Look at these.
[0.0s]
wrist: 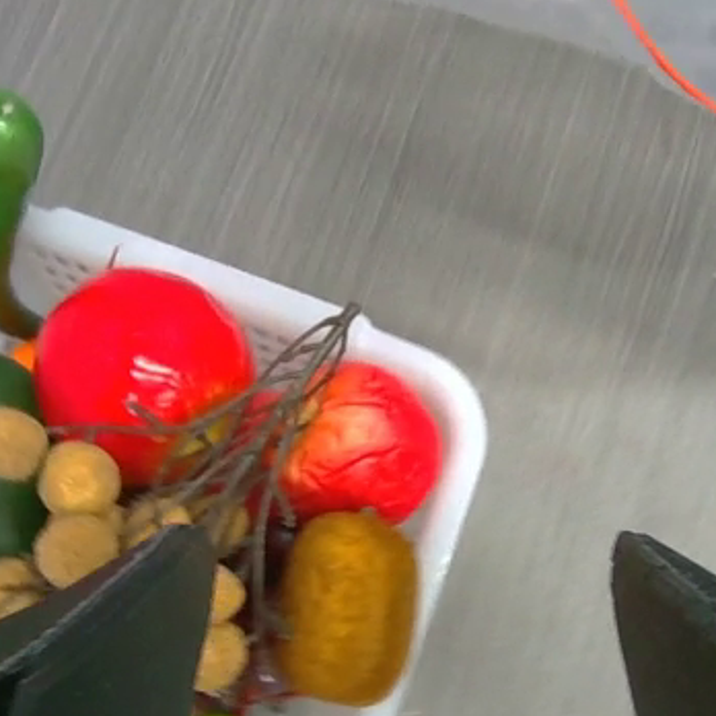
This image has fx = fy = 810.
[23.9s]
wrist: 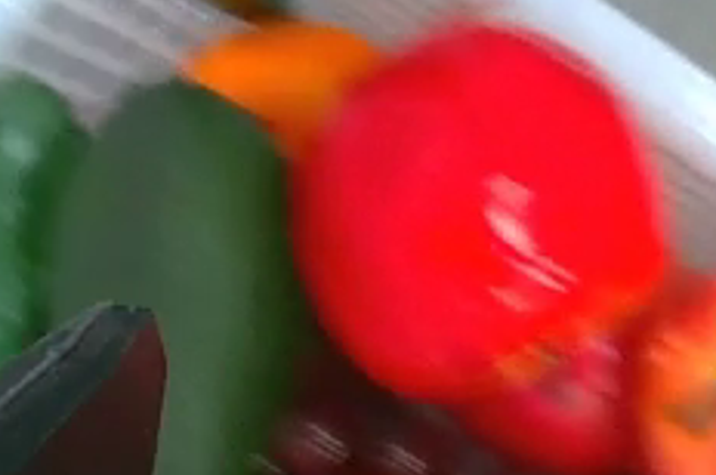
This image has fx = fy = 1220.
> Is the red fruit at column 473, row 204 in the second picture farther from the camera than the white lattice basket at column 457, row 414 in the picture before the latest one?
no
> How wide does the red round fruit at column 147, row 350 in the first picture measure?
2.6 in
